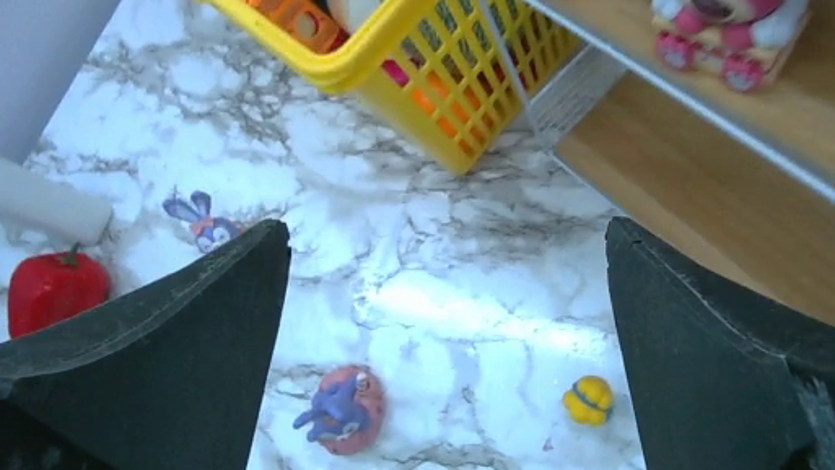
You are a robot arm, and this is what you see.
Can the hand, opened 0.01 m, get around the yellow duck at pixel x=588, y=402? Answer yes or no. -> no
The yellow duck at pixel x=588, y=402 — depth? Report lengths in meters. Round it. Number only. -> 0.41
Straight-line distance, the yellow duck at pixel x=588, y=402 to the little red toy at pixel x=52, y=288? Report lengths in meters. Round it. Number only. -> 0.48
